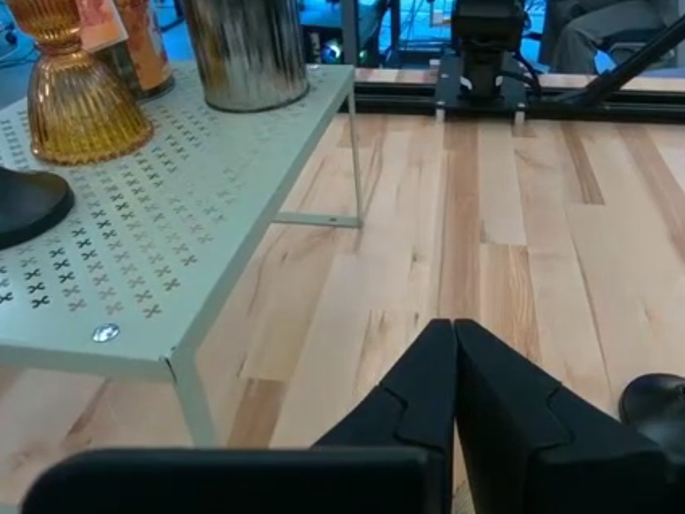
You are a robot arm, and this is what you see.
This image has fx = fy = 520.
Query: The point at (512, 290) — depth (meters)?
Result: approx. 0.423 meters
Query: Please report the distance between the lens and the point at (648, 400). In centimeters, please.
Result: approx. 30.6 centimeters
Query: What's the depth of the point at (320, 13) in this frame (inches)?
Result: approx. 110.4 inches
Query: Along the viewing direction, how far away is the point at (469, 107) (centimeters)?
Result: approx. 69.3 centimeters
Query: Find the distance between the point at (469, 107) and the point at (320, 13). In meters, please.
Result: approx. 2.392 meters
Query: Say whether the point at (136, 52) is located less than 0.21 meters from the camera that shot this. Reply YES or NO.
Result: NO
